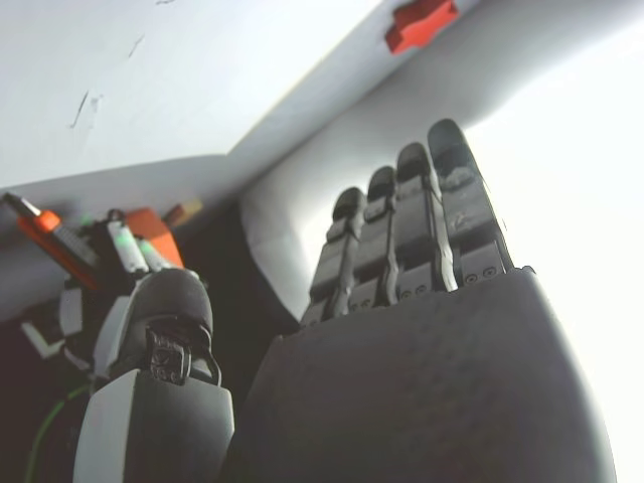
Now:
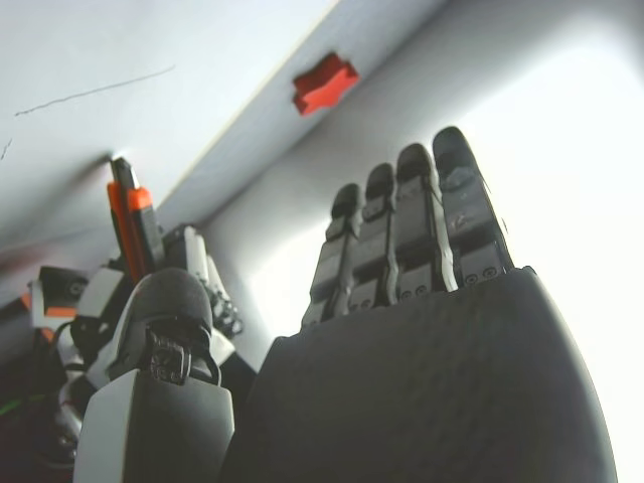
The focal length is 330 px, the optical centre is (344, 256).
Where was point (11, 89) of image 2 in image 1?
out of view
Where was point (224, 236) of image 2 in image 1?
[283, 187]
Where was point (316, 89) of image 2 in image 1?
[416, 21]
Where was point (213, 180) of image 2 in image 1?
[288, 122]
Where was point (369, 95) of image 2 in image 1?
[457, 39]
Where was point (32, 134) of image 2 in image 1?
[166, 32]
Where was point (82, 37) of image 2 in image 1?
out of view
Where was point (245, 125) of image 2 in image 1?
[336, 58]
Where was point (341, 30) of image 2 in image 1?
out of view
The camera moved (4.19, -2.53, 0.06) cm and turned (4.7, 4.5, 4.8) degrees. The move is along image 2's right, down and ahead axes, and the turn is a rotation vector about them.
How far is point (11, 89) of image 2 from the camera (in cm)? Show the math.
Match in image 1: out of view, so can't triangulate
Depth ~ 11.9 cm
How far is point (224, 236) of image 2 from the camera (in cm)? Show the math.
Match in image 1: (283, 187)
Lens distortion: small
Corrected for the turn = (283, 187) rotated by (-4.7, -4.5, -4.8) degrees = (252, 220)
Shift in x = 252 - 224 = 28 px
Pixels from centre = 252 - 344 = -92 px
Depth = (focal length * move right - pixels from centre * move ahead) / shift = (330 * 4.19 - (-92) * 0.06) / 28 = (1382.7 - (-5.52)) / 28 = 1388.22 / 28 = 49.6 cm
